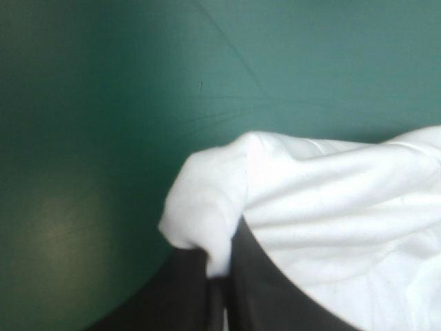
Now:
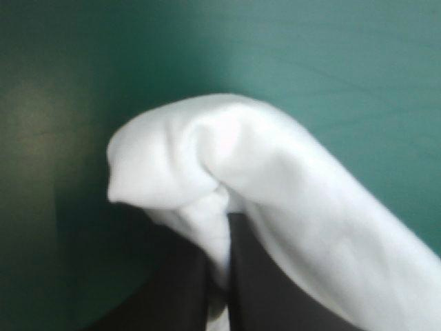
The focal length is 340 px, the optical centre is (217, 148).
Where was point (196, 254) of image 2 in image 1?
on the gripper
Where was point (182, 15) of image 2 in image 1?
[90, 115]
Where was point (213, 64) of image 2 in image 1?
[106, 130]
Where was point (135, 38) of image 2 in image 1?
[73, 127]
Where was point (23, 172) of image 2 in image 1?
[34, 193]
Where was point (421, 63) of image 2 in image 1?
[193, 110]
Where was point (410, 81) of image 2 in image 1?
[191, 118]
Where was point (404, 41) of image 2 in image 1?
[183, 103]
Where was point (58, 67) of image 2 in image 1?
[44, 145]
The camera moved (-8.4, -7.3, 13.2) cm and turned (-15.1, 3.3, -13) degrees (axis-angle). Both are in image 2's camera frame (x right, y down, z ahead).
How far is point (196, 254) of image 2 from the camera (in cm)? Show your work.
Same point in image 1: it moves with the camera, so can't triangulate
Depth by eye ≈ 8.8 cm
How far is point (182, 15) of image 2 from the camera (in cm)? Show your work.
Same point in image 1: (90, 115)
Lens distortion: small
Without the rotation = (90, 115) rotated by (15.1, -3.3, 13) degrees = (79, -15)
Disparity in x = 79 − 182 = -103 px
Pixels from centre = 79 − 217 = -138 px
Depth = (focal length × move right − pixels from centre × move ahead) ÷ disparity = (340 × (-8.4) − (-138) × 13.2) ÷ (-103) = (-2856 − (-1821.6)) ÷ (-103) = -1034.4 ÷ (-103) = 10.0 cm
